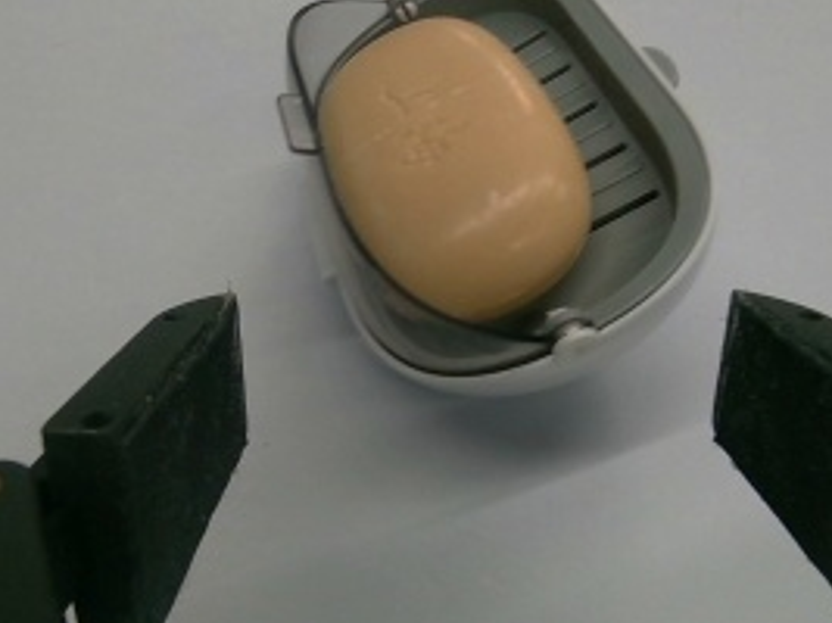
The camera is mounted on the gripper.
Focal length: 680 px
depth reading for the soap:
14.6 cm
width (the soap):
5.3 cm
